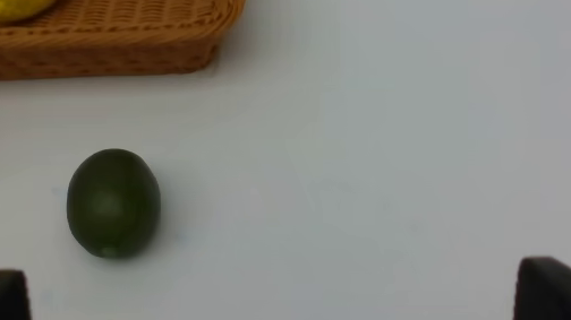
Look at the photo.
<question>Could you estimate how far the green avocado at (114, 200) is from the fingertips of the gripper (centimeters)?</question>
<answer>30.2</answer>
